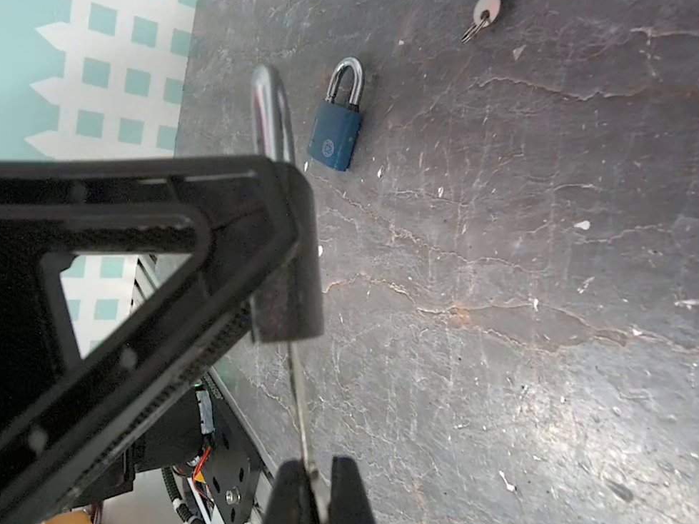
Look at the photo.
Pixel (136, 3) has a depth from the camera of 56.4 cm.
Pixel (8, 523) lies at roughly 6.7 cm from the camera.
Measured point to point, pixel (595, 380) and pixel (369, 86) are 19.0 cm apart.
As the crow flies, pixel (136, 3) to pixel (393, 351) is 54.4 cm.
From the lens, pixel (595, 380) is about 18.3 cm away.
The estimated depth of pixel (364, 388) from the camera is 28.3 cm.
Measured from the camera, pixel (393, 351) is 26.5 cm away.
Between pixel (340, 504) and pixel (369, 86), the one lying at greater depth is pixel (369, 86).
